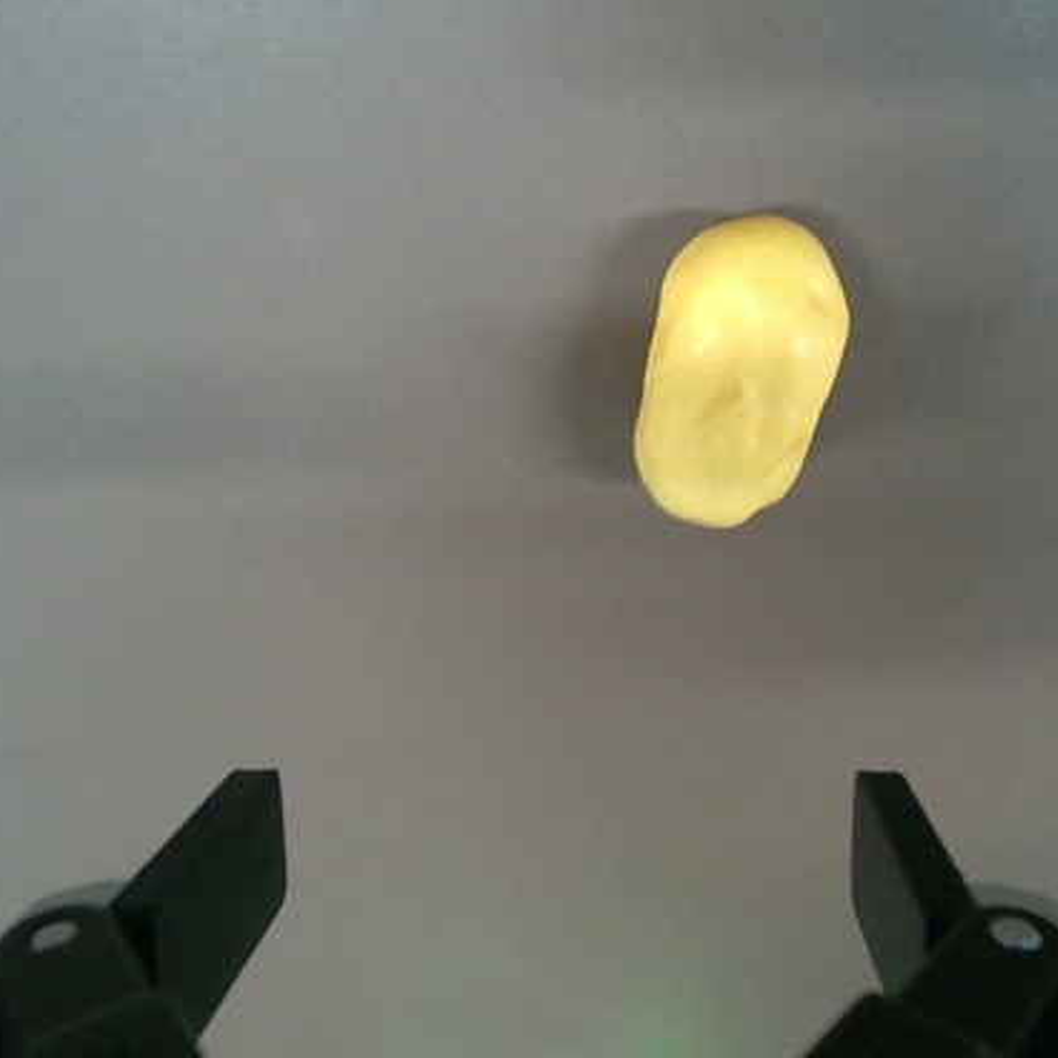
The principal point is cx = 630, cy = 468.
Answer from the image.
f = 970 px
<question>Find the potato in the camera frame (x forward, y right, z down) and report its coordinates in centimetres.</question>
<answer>26.6, 3.0, -2.8</answer>
